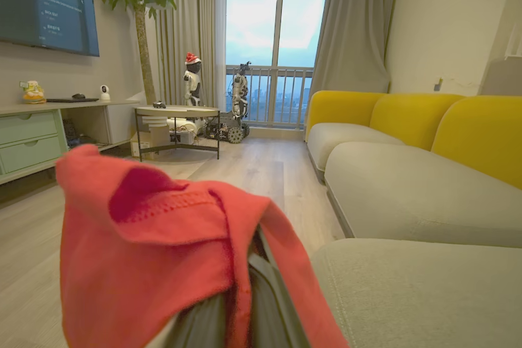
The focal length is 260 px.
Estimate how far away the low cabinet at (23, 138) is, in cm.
142.3
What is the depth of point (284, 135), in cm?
366.3
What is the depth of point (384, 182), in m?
0.90
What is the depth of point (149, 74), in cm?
278.6
